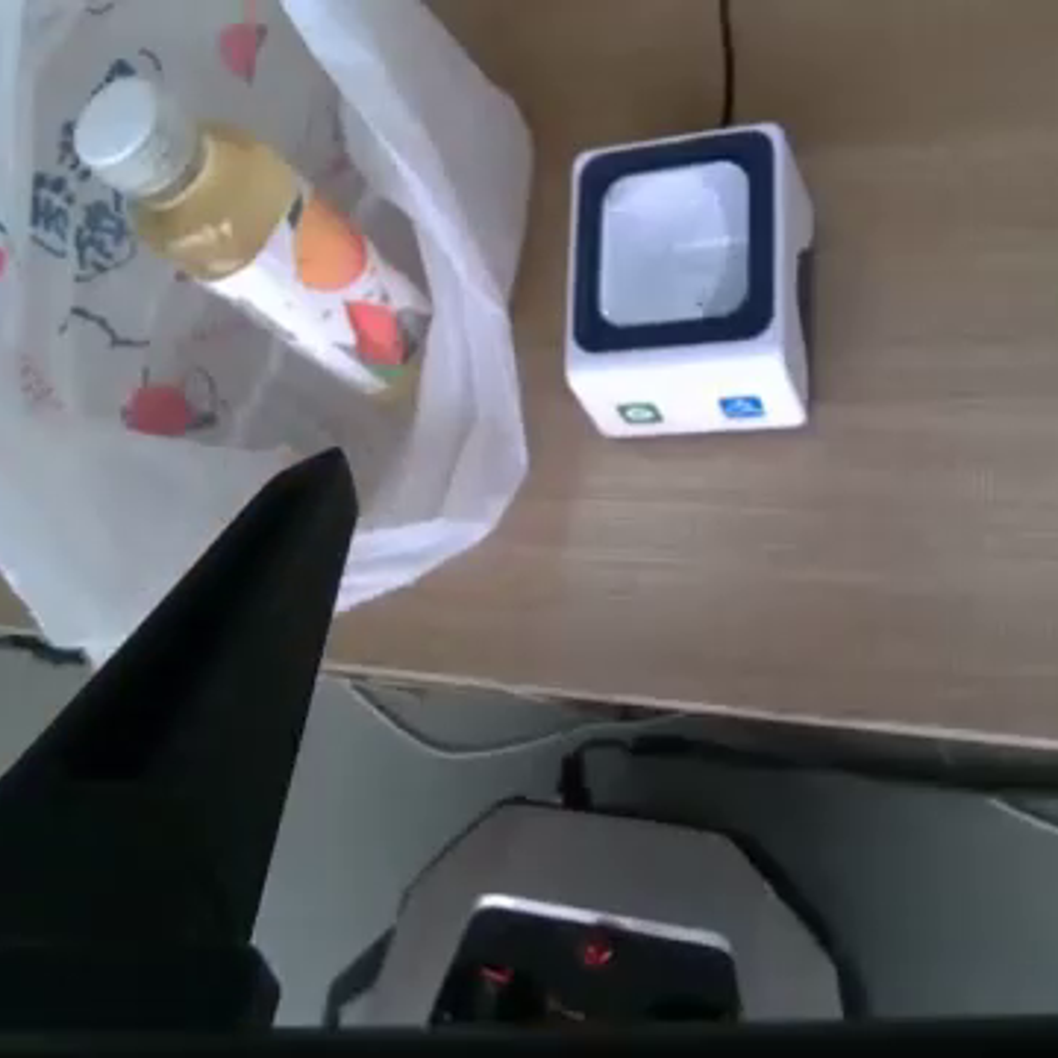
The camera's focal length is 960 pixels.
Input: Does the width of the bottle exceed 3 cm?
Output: Yes.
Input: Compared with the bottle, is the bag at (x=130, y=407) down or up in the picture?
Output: Down.
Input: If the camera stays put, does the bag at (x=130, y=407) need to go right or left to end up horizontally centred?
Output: Right.
